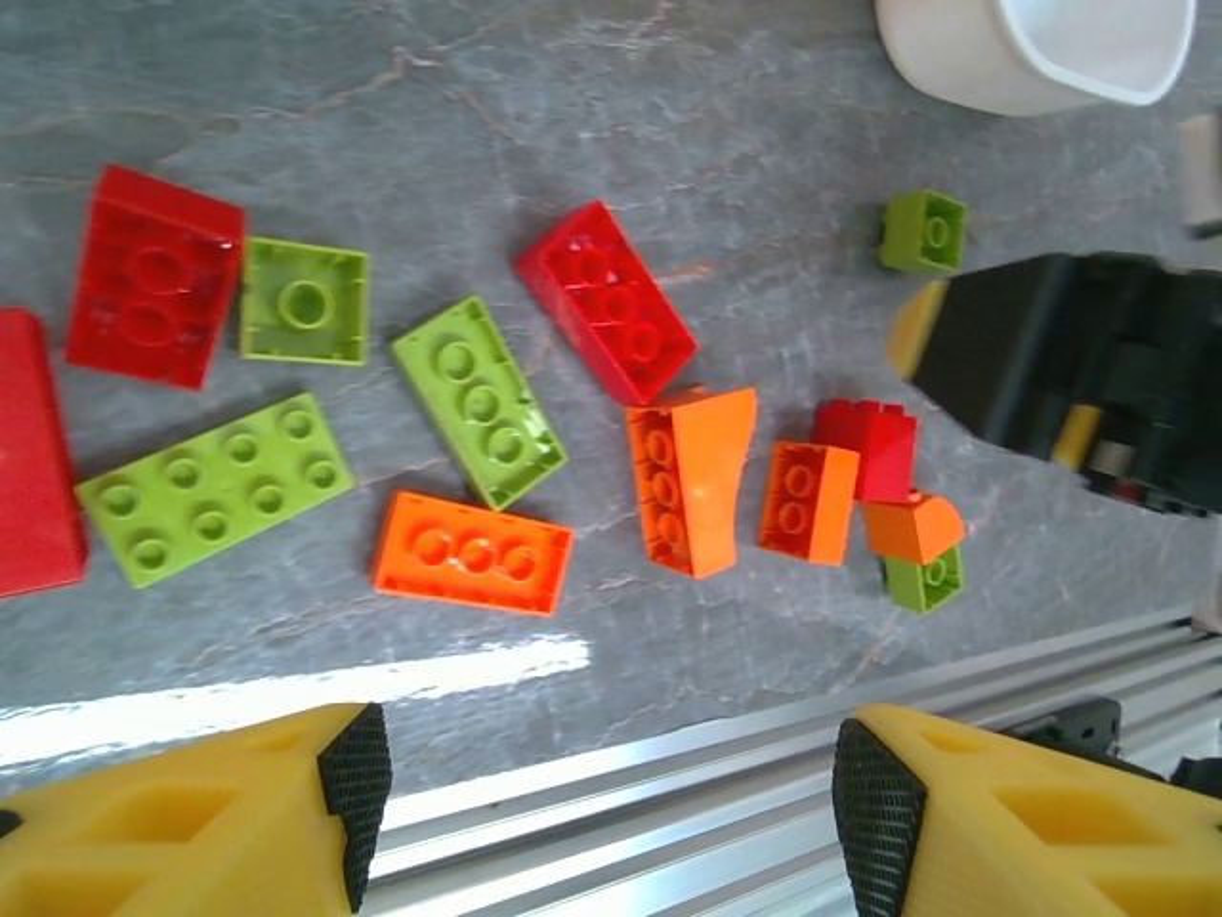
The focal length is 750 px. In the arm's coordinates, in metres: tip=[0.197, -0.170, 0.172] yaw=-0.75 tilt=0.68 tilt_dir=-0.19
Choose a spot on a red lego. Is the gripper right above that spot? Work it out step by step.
Red lego: pixel (163, 243)
Going straight down, the gripper lands at: (315, 528)
Offset right in the image ≈ -0.038 m
Offset up in the image ≈ 0.078 m
Image right, in the arm's axes = (cos(yaw), sin(yaw)) = (cos(-0.75), sin(-0.75)) = (0.732, -0.682)
Image up, in the arm's axes = (-sin(yaw), cos(yaw)) = (0.682, 0.732)
Move = offset right × image right + offset up × image up = -0.038 × (0.732, -0.682) + 0.078 × (0.682, 0.732) = (0.025, 0.083) m
Goal = tip + move = (0.197, -0.170) + (0.025, 0.083) = (0.222, -0.087) m
Length of the move = √(0.025² + 0.083²) = 0.087 m
Lined up (within 0.02 m)? 0.087 ≥ 0.02, so no
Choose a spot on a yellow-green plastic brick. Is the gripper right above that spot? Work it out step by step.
Yellow-green plastic brick: pixel (167, 511)
Going straight down, the gripper lands at: (315, 528)
Offset right in the image ≈ -0.041 m
Offset up in the image ≈ 0.011 m
Image right, in the arm's axes = (cos(yaw), sin(yaw)) = (cos(-0.75), sin(-0.75)) = (0.732, -0.682)
Image up, in the arm's axes = (-sin(yaw), cos(yaw)) = (0.682, 0.732)
Move = offset right × image right + offset up × image up = -0.041 × (0.732, -0.682) + 0.011 × (0.682, 0.732) = (-0.023, 0.036) m
Goal = tip + move = (0.197, -0.170) + (-0.023, 0.036) = (0.174, -0.134) m
Length of the move = √((-0.023)² + 0.036²) = 0.043 m
Lined up (within 0.02 m)? 0.043 ≥ 0.02, so no
